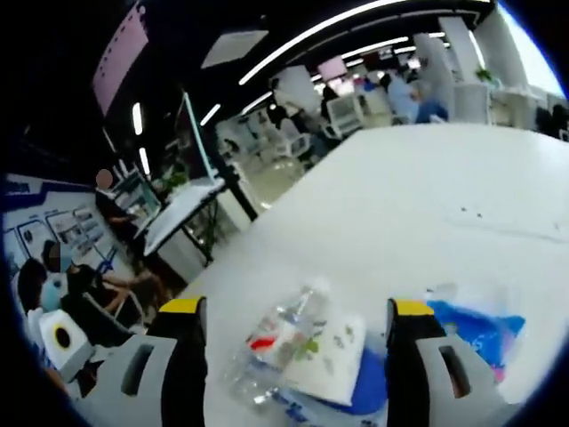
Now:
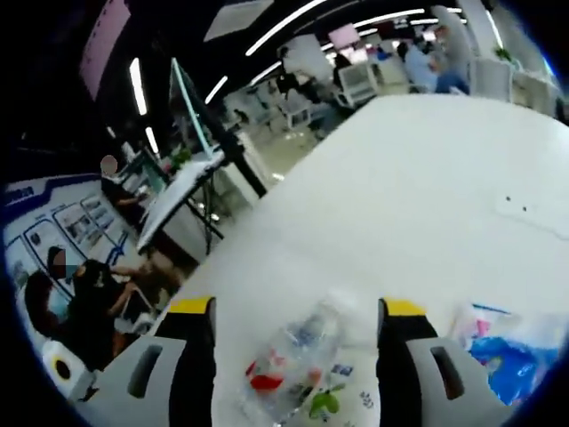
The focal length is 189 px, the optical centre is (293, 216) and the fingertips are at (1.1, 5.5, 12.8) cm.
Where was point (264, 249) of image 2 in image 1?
[258, 260]
